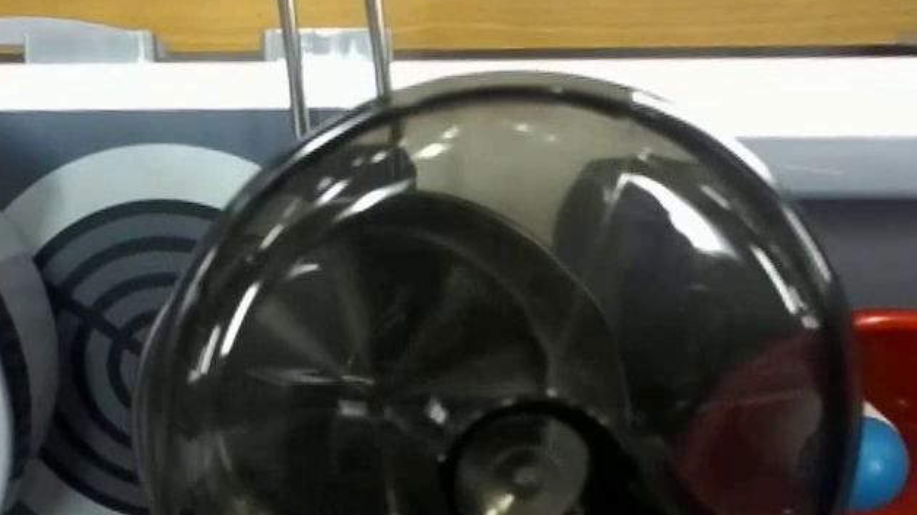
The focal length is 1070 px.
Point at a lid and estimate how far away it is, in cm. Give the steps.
Pixel: (508, 245)
Opposite edges: (204, 242), (842, 499)
Size in the image = √((842 - 204)² + (499 - 242)²) = 688 px
True size ≈ 11.3 cm
Depth = focal length × true size / size in the image = 1070 × 11.3 / 688 = 17.6 cm
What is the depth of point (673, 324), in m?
0.169
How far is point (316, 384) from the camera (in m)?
0.172
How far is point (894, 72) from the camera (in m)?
0.255
